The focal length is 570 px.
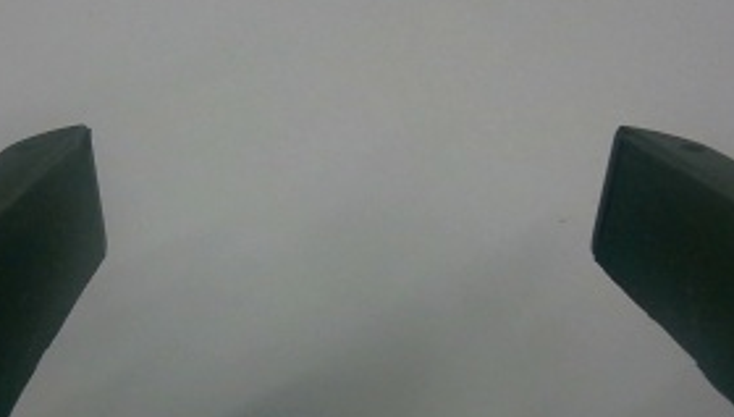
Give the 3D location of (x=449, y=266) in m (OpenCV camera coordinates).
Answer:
(0.021, 0.015, 0.151)

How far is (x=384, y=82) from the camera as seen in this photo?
0.650 feet

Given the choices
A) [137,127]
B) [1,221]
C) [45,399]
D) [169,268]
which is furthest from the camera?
[137,127]

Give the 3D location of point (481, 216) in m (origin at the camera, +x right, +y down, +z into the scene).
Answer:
(0.031, 0.002, 0.162)

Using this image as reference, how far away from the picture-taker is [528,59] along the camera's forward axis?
211 mm

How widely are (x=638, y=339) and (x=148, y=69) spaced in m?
0.173

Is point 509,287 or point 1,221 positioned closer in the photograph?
point 1,221

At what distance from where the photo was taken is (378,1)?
0.234 meters

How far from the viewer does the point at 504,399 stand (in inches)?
5.08

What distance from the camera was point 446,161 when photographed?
0.572 ft

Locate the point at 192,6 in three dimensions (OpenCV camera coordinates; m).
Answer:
(-0.073, -0.084, 0.227)

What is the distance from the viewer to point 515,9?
0.765 feet

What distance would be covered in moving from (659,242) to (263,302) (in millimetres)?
88

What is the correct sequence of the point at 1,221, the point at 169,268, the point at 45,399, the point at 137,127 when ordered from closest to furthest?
the point at 1,221 → the point at 45,399 → the point at 169,268 → the point at 137,127

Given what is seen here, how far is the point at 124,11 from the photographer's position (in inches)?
8.79

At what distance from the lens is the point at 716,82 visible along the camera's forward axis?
0.206 meters

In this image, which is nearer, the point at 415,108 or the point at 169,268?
the point at 169,268

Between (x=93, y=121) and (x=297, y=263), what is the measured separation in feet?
0.294

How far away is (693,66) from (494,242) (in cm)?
11.6

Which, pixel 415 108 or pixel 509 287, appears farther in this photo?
pixel 415 108

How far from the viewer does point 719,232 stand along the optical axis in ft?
0.256

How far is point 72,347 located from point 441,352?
86 millimetres

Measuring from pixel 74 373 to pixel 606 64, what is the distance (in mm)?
196
